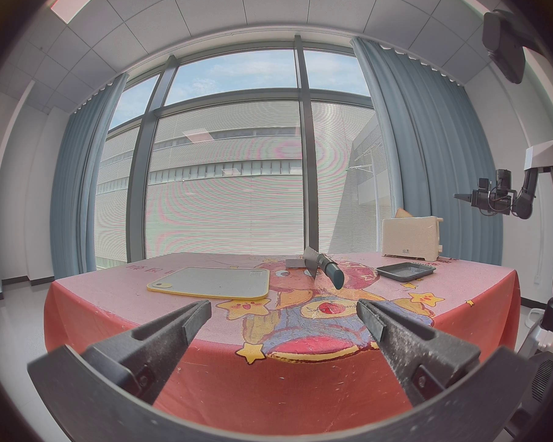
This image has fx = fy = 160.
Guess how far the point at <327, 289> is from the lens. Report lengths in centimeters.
23.3 centimeters.
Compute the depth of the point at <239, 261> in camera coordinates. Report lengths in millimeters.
454 millimeters.
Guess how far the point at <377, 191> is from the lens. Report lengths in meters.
0.903 meters.
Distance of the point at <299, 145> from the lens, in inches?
37.1 inches.
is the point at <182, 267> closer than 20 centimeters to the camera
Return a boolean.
False
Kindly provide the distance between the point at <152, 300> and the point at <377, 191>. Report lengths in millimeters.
1137 millimeters.
